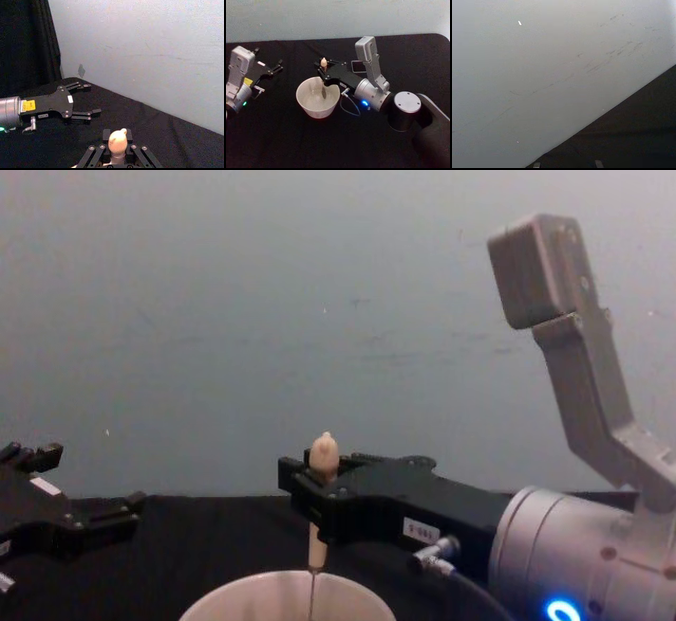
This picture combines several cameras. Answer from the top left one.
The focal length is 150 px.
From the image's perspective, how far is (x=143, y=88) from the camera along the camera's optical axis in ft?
1.739

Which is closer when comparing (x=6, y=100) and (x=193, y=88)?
(x=6, y=100)

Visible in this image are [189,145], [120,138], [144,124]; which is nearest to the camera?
[120,138]

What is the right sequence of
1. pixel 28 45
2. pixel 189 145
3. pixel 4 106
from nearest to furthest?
1. pixel 4 106
2. pixel 189 145
3. pixel 28 45

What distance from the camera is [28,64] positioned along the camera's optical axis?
33.49 inches

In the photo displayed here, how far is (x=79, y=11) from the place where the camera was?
0.651 meters

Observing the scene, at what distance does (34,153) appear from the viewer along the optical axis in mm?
355

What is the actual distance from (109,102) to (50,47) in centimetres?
51.9

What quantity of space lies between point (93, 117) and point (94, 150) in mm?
186

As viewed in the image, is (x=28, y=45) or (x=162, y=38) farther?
(x=28, y=45)

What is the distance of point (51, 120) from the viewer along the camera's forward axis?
475 mm

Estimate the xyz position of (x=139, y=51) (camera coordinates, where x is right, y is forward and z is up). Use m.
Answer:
(0.089, 0.495, 0.105)

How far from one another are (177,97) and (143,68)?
5.46 inches

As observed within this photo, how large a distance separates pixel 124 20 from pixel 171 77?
238 millimetres

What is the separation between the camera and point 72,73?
85.8cm

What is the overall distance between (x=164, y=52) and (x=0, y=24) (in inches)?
30.45

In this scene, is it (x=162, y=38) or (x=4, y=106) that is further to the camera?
(x=162, y=38)

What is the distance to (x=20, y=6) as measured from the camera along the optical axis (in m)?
0.762

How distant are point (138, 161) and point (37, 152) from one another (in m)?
0.328

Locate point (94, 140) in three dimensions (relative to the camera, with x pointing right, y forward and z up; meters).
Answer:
(-0.045, 0.389, -0.145)

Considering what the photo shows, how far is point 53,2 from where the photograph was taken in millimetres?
773

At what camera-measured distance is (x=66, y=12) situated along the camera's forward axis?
72.3 cm

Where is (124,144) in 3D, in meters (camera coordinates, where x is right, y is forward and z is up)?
(0.010, 0.130, -0.052)
